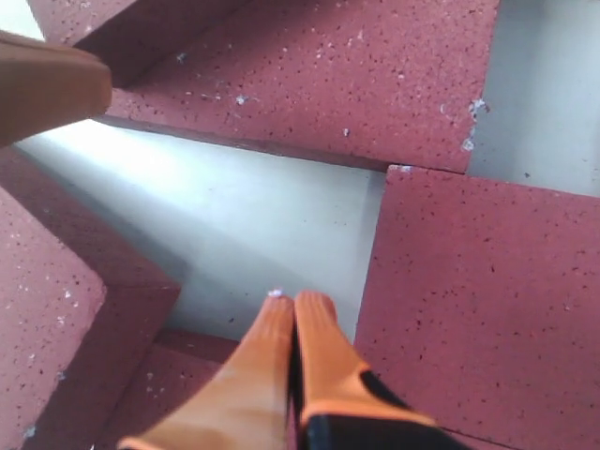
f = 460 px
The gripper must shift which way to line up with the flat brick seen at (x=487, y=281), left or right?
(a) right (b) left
(a) right
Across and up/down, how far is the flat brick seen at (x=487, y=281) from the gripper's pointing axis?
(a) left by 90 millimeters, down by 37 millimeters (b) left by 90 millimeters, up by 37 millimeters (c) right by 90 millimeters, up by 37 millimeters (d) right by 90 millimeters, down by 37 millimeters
(d) right by 90 millimeters, down by 37 millimeters
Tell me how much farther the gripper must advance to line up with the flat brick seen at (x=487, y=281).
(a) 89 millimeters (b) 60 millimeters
(a) 89 millimeters
